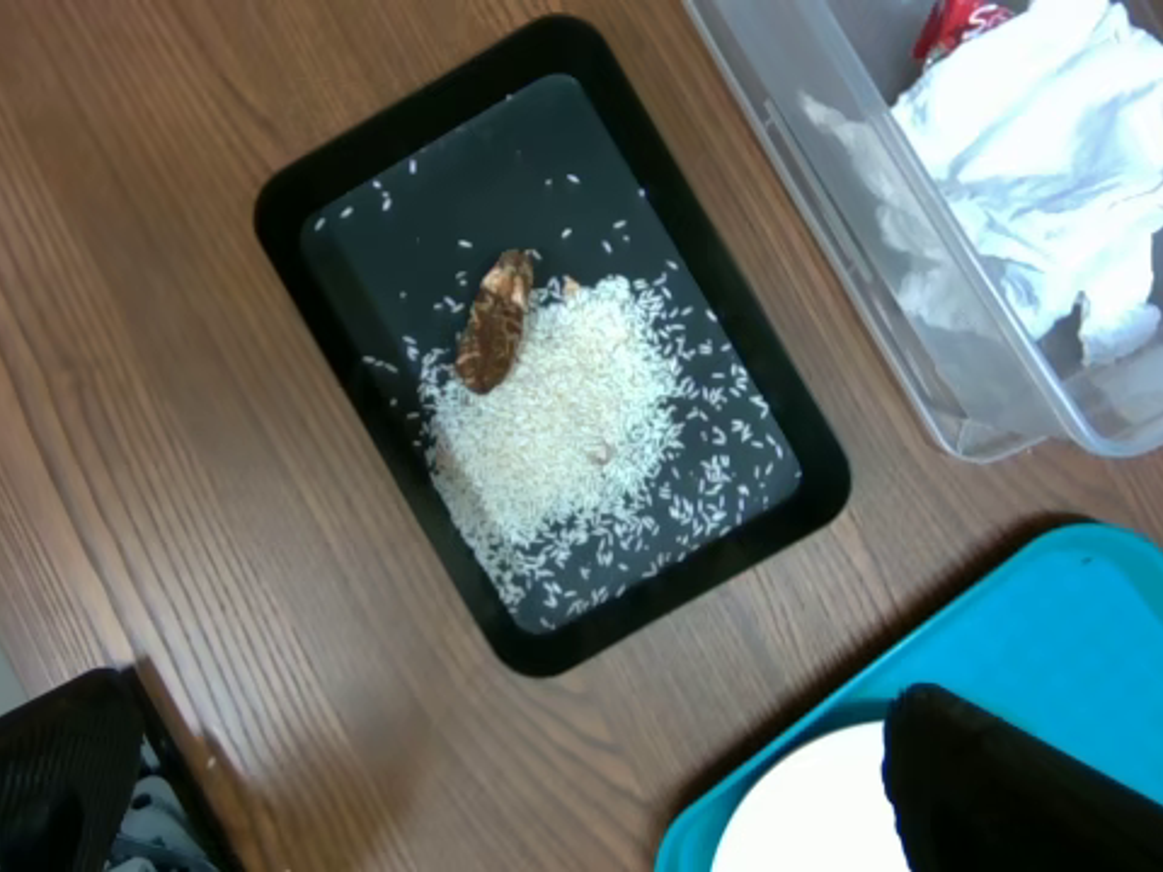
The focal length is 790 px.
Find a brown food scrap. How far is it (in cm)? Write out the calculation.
Position in the image: (495, 330)
Edges: (473, 389), (522, 252)
Size in pixels = sqrt((522 - 473)**2 + (389 - 252)**2) = 145 px
True size ~ 7.2 cm
Depth = focal length * true size / size in pixels = 790 * 7.2 / 145 = 39.2 cm
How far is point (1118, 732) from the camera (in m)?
0.396
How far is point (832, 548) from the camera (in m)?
0.401
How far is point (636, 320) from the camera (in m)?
0.400
